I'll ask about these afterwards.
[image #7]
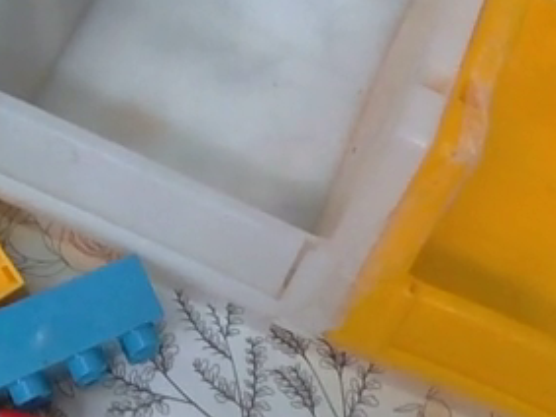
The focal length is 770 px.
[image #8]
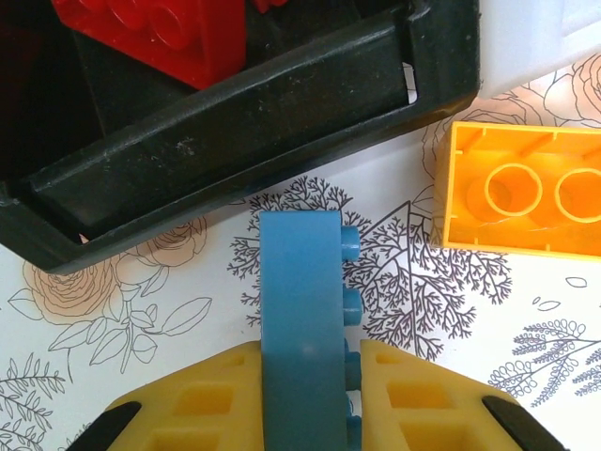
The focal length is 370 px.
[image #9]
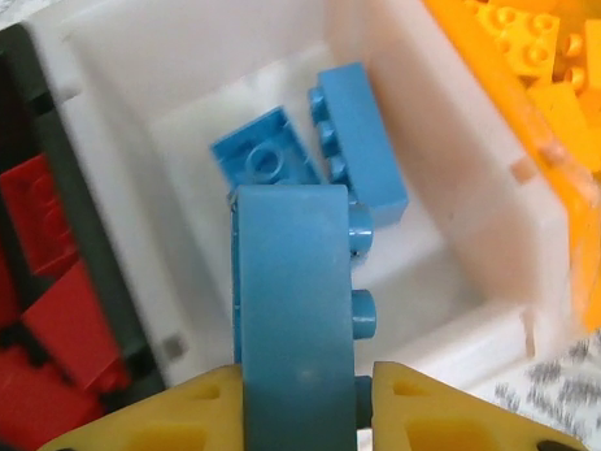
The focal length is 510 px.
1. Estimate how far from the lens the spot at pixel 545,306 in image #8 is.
The depth of the spot at pixel 545,306 in image #8 is 105 mm.
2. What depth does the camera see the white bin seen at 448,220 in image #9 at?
From the lens, the white bin seen at 448,220 in image #9 is about 207 mm away.
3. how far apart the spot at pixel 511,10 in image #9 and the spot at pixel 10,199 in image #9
The segment joining the spot at pixel 511,10 in image #9 and the spot at pixel 10,199 in image #9 has a length of 230 mm.
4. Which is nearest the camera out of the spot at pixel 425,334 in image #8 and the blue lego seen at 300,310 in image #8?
Between the spot at pixel 425,334 in image #8 and the blue lego seen at 300,310 in image #8, the one that comes first in depth is the blue lego seen at 300,310 in image #8.
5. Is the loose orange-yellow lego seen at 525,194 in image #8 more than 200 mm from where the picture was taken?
No.
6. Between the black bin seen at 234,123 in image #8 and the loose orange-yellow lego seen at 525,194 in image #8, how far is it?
The distance from the loose orange-yellow lego seen at 525,194 in image #8 to the black bin seen at 234,123 in image #8 is 74 mm.
